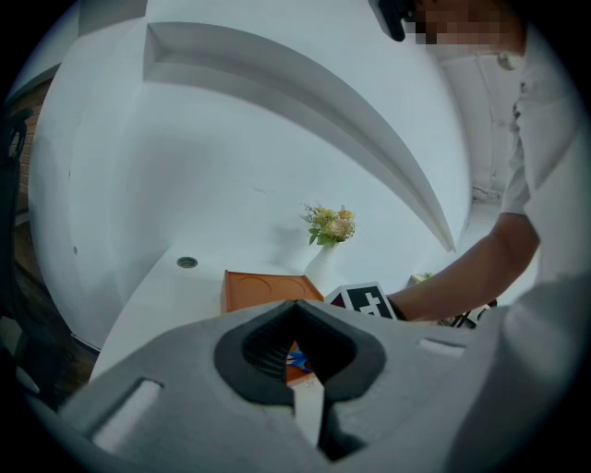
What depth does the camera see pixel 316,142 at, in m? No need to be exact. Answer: 0.50 m
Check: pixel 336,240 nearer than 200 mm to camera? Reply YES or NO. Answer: NO
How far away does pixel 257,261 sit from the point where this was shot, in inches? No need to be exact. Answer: 23 in
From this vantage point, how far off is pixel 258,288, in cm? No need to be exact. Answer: 32 cm
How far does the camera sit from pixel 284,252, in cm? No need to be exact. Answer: 62 cm
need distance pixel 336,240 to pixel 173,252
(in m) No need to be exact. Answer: 0.58 m
